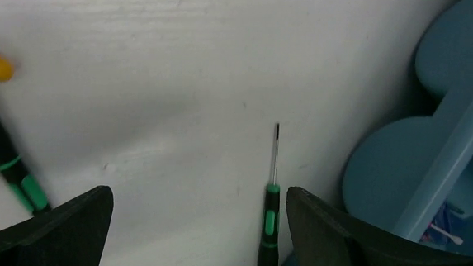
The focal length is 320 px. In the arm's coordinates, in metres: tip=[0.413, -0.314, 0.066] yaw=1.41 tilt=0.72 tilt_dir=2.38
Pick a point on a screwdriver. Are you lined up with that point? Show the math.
Screwdriver: pixel (268, 251)
Spot straight below the gripper: (158, 157)
Error right in the image ≈ 0.085 m
Error up in the image ≈ -0.093 m
Image right, in the arm's axes = (cos(yaw), sin(yaw)) = (cos(1.41), sin(1.41)) = (0.160, 0.987)
Image up, in the arm's axes = (-sin(yaw), cos(yaw)) = (-0.987, 0.160)
Move = error right * image right + error up * image up = 0.085 * (0.160, 0.987) + (-0.093) * (-0.987, 0.160) = (0.105, 0.069) m
Goal = tip + move = (0.413, -0.314) + (0.105, 0.069) = (0.518, -0.245) m
Length of the move = sqrt(0.105^2 + 0.069^2) = 0.126 m
Lined up (within 0.02 m)? 0.126 >= 0.02, so no
